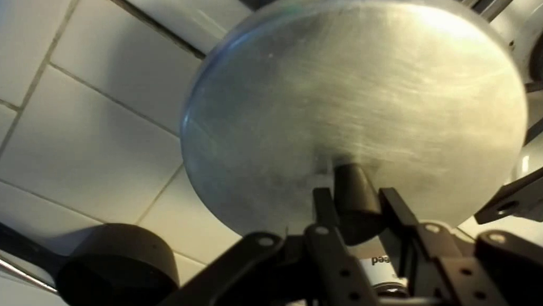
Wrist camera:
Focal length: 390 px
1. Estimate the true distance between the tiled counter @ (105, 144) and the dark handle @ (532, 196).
About 12.5 inches apart.
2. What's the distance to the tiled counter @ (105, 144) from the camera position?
11.7 inches or so.
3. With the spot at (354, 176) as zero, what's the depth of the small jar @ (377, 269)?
6.9 inches farther.
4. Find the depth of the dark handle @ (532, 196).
It's roughly 10.7 inches from the lens.
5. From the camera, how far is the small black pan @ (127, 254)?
12.1 inches from the camera.
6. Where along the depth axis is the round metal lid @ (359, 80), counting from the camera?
Around 5.8 inches.
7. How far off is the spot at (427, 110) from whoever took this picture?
I'd estimate 6.0 inches.
